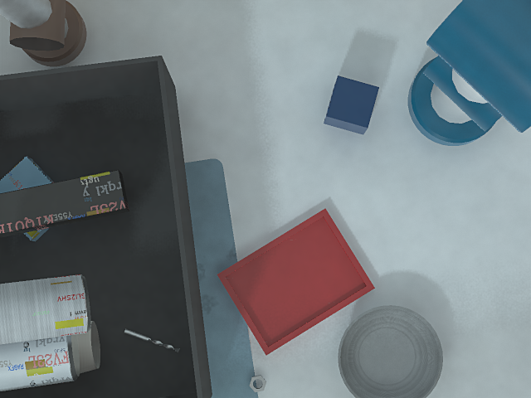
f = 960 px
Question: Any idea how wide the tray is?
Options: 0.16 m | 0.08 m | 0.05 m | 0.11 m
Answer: 0.16 m

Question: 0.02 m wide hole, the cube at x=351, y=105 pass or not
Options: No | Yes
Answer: No

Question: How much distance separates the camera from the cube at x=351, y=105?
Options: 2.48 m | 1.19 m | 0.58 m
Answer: 1.19 m

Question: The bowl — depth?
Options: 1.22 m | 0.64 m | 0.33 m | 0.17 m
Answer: 1.22 m

